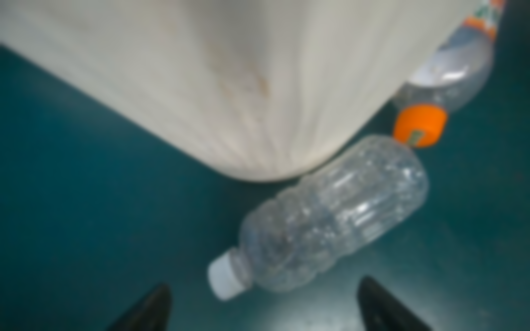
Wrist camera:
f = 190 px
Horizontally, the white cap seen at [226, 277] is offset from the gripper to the left.
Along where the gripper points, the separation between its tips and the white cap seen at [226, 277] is 3 centimetres.
